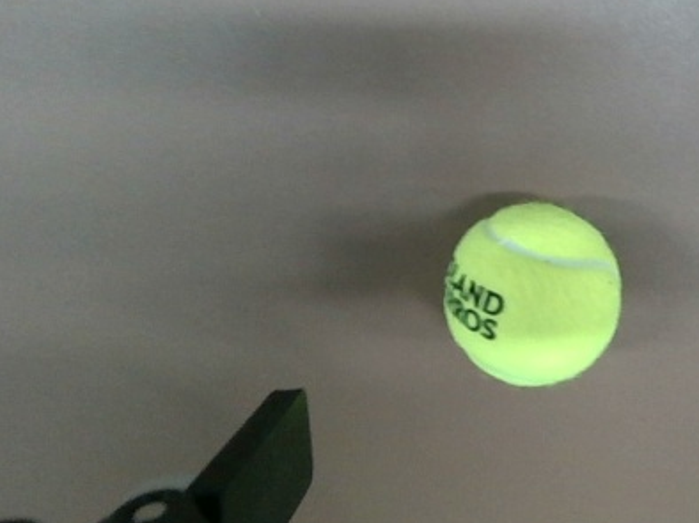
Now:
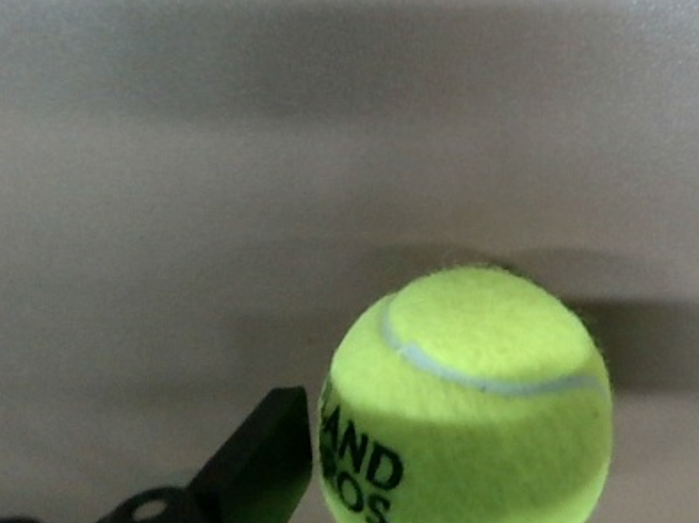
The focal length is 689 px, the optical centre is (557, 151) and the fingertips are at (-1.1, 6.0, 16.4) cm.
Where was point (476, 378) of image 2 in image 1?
[544, 256]
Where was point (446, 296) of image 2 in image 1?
[524, 214]
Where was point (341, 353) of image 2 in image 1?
[462, 246]
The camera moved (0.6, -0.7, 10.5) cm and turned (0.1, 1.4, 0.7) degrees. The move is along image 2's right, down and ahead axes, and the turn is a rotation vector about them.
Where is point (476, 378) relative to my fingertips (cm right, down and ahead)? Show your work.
Match in image 1: (544, 256)
Lens distortion: small
Without the rotation = (544, 256) rotated by (-0.1, -1.4, -0.7) degrees = (528, 258)
Parallax in y = 258 − 378 = -120 px
Pixels from centre = 258 − 151 = 107 px
Depth = (focal length × move down − pixels from centre × move ahead) ÷ parallax = (689 × (-0.7) − 107 × 10.5) ÷ (-120) = (-482.3 − 1123.5) ÷ (-120) = -1605.8 ÷ (-120) = 13.4 cm
Right of the camera = (x − centre x) × depth ÷ focal length = (476 − 557) × 13.4 ÷ 689 = -1.6 cm
Down from the camera = (y − centre y) × depth ÷ focal length = (378 − 151) × 13.4 ÷ 689 = 4.4 cm
From the fingertips = (right, down, depth) − fingertips = (-1.6, 4.4, 13.4) − (-1.1, 6.0, 16.4) = (-0.5, -1.6, -3.0) cm
Would the fingertips close on that exact spot? no
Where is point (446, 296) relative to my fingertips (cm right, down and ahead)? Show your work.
Match in image 1: (524, 214)
Lens distortion: small
Without the rotation = (524, 214) rotated by (-0.1, -1.4, -0.7) degrees = (508, 216)
Parallax in y = 216 − 296 = -80 px
Pixels from centre = 216 − 151 = 65 px
Depth = (focal length × move down − pixels from centre × move ahead) ÷ parallax = (689 × (-0.7) − 65 × 10.5) ÷ (-80) = (-482.3 − 682.5) ÷ (-80) = -1164.8 ÷ (-80) = 14.6 cm
Right of the camera = (x − centre x) × depth ÷ focal length = (446 − 557) × 14.6 ÷ 689 = -2.4 cm
Down from the camera = (y − centre y) × depth ÷ focal length = (296 − 151) × 14.6 ÷ 689 = 3.1 cm
From the fingertips = (right, down, depth) − fingertips = (-2.4, 3.1, 14.6) − (-1.1, 6.0, 16.4) = (-1.3, -2.9, -1.8) cm
Would the fingertips close on that exact spot? no
